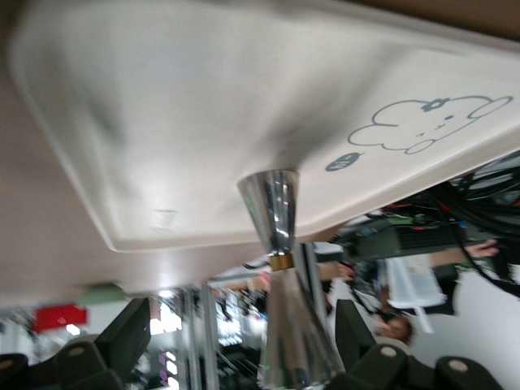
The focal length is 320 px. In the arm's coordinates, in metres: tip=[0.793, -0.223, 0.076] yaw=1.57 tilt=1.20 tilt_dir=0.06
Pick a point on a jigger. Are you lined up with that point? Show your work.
Jigger: at (280, 277)
Where the gripper would land if lowered straight down: (223, 178)
Offset right in the picture: about 0.023 m
Offset up in the picture: about -0.012 m
Picture right, in the arm's axes = (cos(yaw), sin(yaw)) = (cos(1.57), sin(1.57)) = (0.001, 1.000)
Picture up, in the arm's axes = (-sin(yaw), cos(yaw)) = (-1.000, 0.001)
Move = offset right * picture right + offset up * picture up = 0.023 * (0.001, 1.000) + (-0.012) * (-1.000, 0.001) = (0.012, 0.023) m
Goal = tip + move = (0.793, -0.223) + (0.012, 0.023) = (0.805, -0.200) m
Distance to move = sqrt(0.012^2 + 0.023^2) = 0.026 m
Lined up (within 0.02 m)? 0.026 >= 0.02, so no
